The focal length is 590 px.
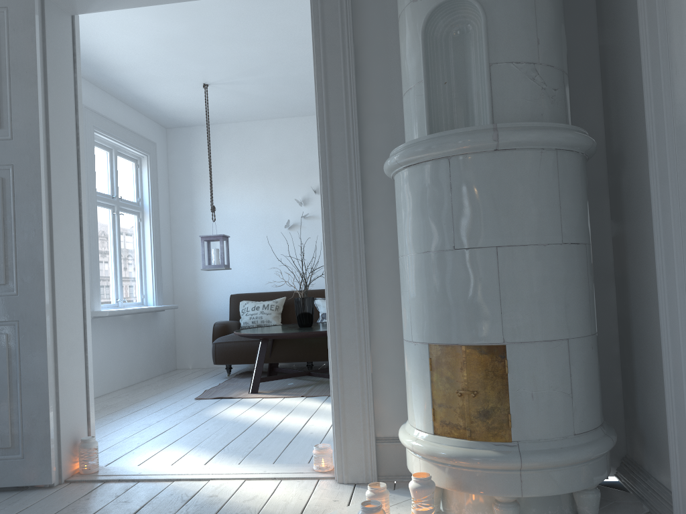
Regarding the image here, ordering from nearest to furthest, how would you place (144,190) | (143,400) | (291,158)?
1. (143,400)
2. (144,190)
3. (291,158)

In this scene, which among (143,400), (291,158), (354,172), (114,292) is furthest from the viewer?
(291,158)

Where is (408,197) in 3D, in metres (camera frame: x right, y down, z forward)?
(0.23, -0.25, 2.14)

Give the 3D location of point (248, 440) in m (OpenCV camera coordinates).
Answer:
(-0.54, 0.98, 3.39)

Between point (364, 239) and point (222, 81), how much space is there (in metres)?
3.56

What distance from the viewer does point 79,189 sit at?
3070mm

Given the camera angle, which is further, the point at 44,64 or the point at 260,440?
the point at 260,440

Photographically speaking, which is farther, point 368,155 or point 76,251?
point 76,251

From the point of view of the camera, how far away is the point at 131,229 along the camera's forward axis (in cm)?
614

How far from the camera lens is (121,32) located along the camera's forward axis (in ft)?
14.4

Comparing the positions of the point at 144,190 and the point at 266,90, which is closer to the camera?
the point at 266,90

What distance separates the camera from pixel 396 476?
2556 millimetres

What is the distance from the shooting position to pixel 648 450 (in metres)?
2.21

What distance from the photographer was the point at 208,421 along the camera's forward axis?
155 inches

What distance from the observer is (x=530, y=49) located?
201 cm

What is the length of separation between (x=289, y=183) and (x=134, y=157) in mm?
1670

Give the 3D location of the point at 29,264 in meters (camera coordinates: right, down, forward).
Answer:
(-1.43, -0.02, 2.72)

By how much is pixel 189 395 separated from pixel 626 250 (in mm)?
3761

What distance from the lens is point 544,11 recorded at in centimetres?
205

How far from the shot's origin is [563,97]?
2087mm

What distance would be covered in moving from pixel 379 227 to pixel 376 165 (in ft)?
0.91

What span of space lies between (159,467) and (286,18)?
10.4 ft

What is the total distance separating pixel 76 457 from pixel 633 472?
250 centimetres
